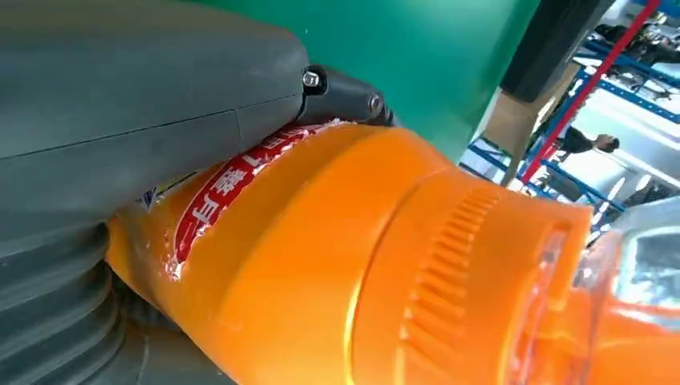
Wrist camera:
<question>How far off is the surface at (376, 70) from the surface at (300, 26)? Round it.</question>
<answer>Roughly 15 cm in a straight line.</answer>
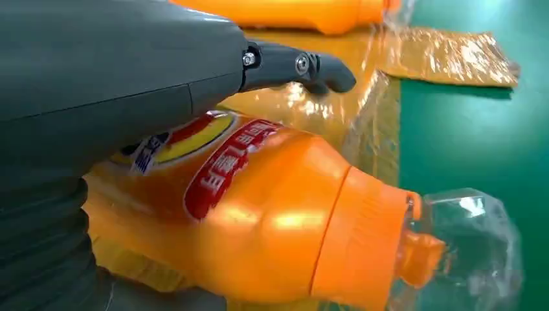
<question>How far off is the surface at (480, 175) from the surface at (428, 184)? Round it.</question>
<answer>Roughly 4 cm in a straight line.</answer>
